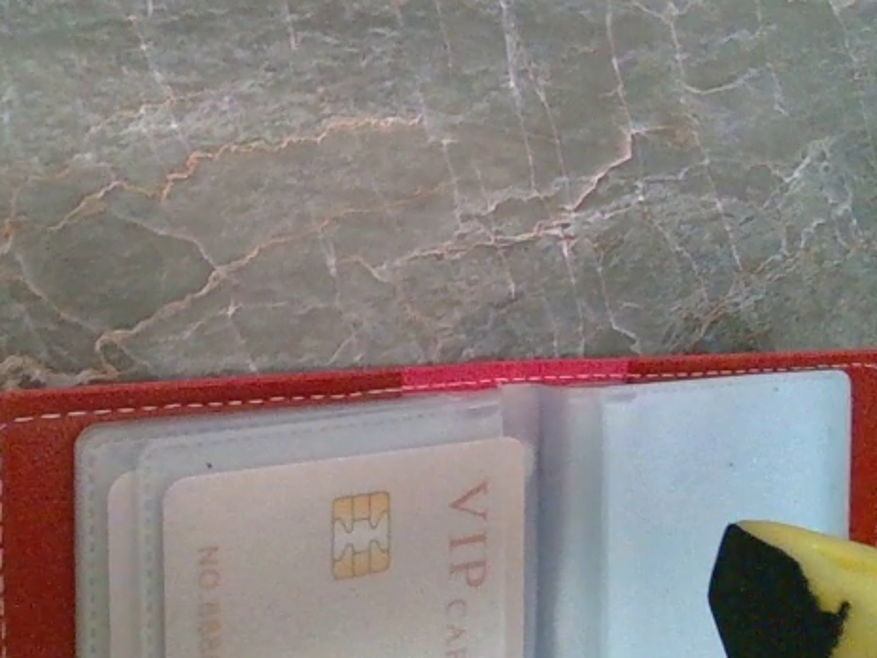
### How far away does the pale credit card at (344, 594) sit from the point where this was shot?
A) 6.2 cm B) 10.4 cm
B

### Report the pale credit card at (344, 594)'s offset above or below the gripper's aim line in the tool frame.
1.2 cm down

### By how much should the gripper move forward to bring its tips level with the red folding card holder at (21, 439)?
0.6 cm

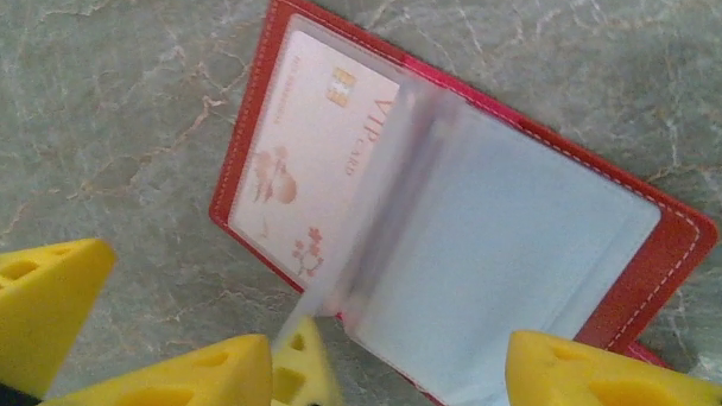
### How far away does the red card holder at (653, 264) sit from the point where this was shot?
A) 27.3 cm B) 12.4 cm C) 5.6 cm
B

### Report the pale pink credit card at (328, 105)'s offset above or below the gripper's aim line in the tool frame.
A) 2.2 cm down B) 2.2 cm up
B

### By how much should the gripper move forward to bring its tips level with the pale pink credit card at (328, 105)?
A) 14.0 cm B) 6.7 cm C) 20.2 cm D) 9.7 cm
D

